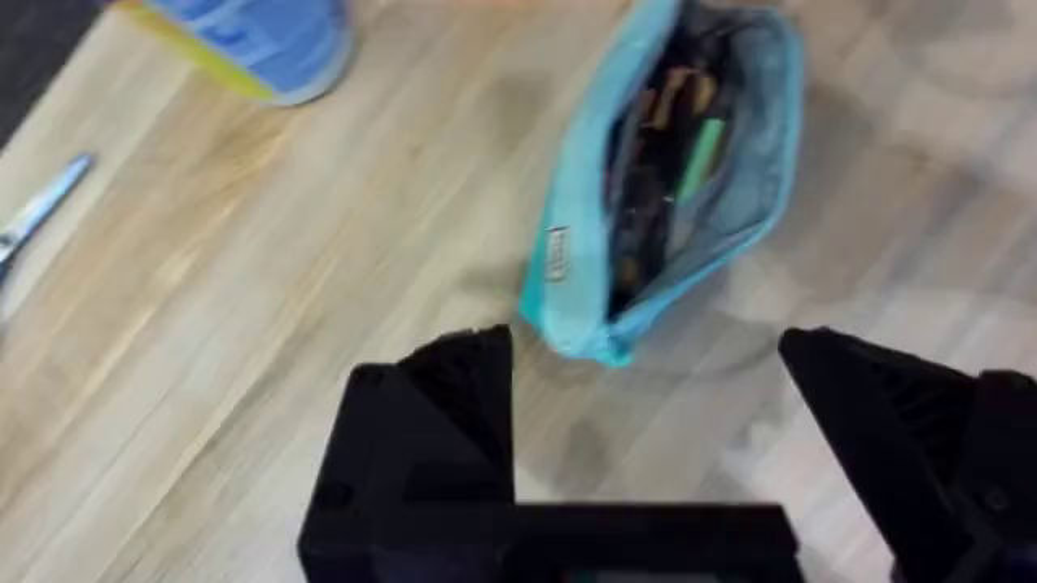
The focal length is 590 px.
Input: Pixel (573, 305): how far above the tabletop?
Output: 0.06 metres.
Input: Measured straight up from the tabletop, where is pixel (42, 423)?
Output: 0.00 metres.
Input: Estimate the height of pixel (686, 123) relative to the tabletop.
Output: 0.03 metres.
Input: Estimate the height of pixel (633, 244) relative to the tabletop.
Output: 0.04 metres.
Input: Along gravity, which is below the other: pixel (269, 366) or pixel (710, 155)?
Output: Pixel (269, 366).
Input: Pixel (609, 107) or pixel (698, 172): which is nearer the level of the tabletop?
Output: Pixel (698, 172).
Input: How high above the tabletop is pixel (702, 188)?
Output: 0.04 metres.
